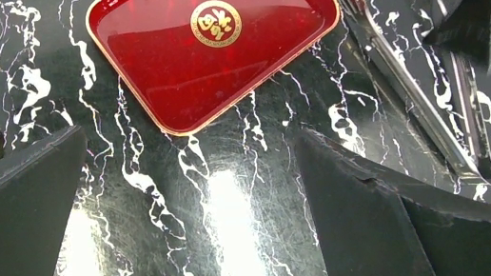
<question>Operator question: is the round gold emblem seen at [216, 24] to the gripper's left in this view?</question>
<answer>No</answer>
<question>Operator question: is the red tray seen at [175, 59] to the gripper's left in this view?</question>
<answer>Yes</answer>
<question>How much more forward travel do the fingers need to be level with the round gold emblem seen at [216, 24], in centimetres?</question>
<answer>Roughly 23.4 cm</answer>
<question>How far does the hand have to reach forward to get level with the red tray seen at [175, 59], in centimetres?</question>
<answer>Roughly 19.3 cm</answer>
